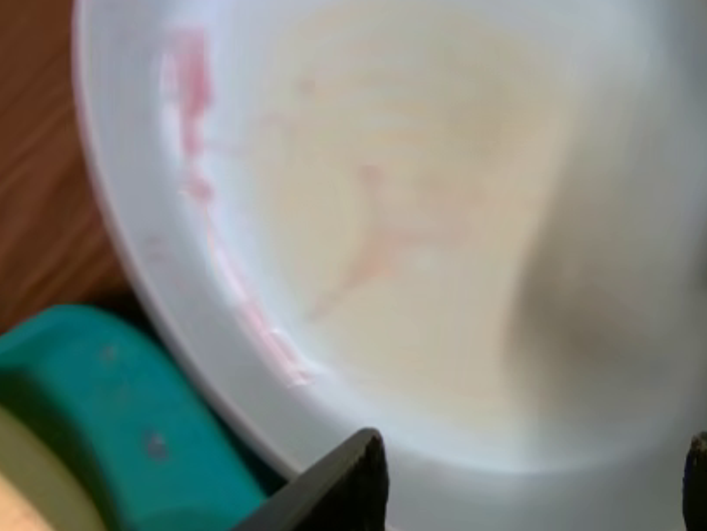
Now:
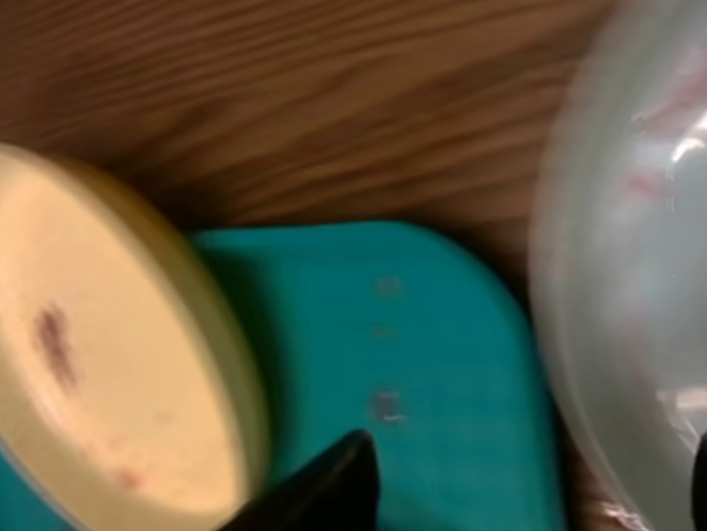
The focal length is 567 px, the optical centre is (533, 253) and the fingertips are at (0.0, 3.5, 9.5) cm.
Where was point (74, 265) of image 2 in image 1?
out of view
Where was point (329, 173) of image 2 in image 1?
[34, 280]
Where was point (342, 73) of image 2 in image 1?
[3, 199]
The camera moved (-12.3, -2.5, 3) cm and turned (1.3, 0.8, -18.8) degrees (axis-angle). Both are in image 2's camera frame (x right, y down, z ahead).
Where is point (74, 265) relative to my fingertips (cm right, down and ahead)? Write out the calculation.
In image 1: out of view, so can't triangulate
Depth ≈ 22.7 cm
Right of the camera ≈ -18.6 cm
Down from the camera ≈ 0.5 cm
From the fingertips = (right, down, depth) - fingertips = (-18.6, 0.5, 22.7) - (0.0, 3.5, 9.5) = (-18.6, -3.0, 13.2) cm
Between the fingers? no
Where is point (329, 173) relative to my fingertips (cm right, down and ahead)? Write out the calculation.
In image 1: (34, 280)
Lens distortion: small
Corrected for the turn = (34, 280) rotated by (-1.3, -0.8, 18.8) degrees = (37, 128)
Parallax in x = 37 - 329 = -292 px
Pixels from centre = 37 - 533 = -496 px
Depth = (focal length × move right - pixels from centre × move ahead) / parallax = (567 × (-12.3) - (-496) × 3) / (-292) = (-6974.1 - (-1488)) / (-292) = -5486.1 / (-292) = 18.8 cm
Right of the camera = (x - centre x) × depth / focal length = (329 - 533) × 18.8 / 567 = -6.8 cm
Down from the camera = (y - centre y) × depth / focal length = (173 - 253) × 18.8 / 567 = -2.7 cm
From the fingertips = (right, down, depth) - fingertips = (-6.8, -2.7, 18.8) - (0.0, 3.5, 9.5) = (-6.8, -6.2, 9.3) cm
Between the fingers? no
